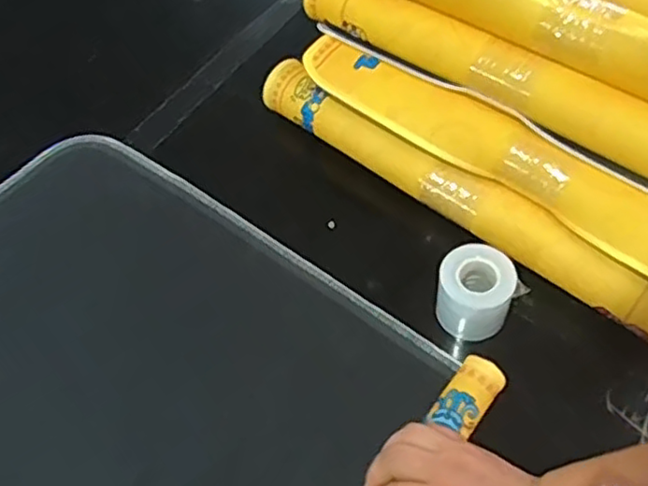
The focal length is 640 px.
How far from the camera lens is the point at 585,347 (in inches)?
22.94

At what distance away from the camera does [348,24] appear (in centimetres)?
66.5

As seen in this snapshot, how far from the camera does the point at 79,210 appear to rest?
72.4 cm

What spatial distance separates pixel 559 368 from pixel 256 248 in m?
0.314

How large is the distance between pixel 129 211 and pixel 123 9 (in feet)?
1.251

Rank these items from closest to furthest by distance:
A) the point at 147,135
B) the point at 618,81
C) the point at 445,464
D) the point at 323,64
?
1. the point at 445,464
2. the point at 618,81
3. the point at 323,64
4. the point at 147,135

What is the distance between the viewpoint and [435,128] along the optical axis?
627 millimetres

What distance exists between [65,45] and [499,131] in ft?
2.055

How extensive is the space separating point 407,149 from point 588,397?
0.943ft

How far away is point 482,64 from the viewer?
0.595 metres

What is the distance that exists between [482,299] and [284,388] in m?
0.192

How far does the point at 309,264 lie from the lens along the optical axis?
2.123ft

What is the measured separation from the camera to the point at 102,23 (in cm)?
92.5

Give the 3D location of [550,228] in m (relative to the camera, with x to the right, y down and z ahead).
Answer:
(0.207, -0.013, 0.583)

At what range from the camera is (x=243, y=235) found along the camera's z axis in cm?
67.4

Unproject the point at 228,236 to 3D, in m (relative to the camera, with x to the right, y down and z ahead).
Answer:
(-0.100, -0.006, 0.676)

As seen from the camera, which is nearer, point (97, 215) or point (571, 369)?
point (571, 369)

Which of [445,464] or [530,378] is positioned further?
[530,378]

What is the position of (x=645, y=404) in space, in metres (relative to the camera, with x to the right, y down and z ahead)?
(0.276, 0.138, 0.543)

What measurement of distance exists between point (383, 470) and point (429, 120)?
33.3cm

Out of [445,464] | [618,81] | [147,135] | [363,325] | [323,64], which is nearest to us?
[445,464]

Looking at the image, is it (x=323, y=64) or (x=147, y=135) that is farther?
(x=147, y=135)

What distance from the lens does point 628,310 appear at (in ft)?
1.804
